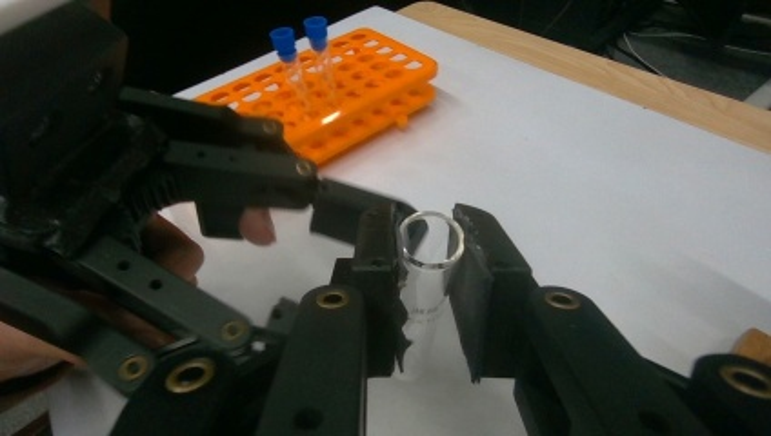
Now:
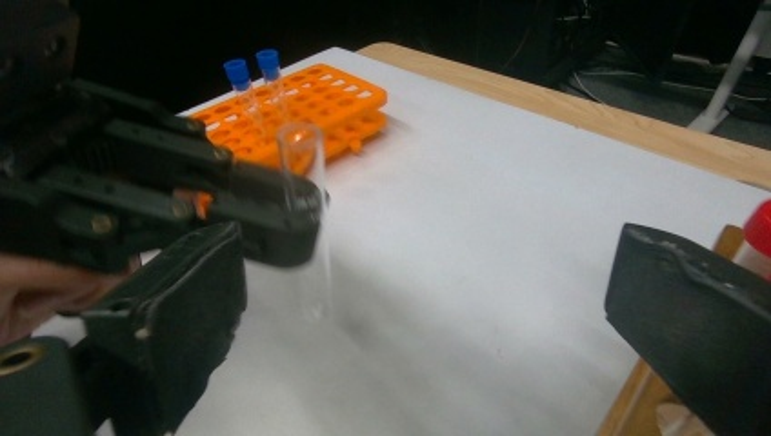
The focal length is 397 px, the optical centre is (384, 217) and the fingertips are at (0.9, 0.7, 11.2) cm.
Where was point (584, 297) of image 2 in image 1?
[650, 302]
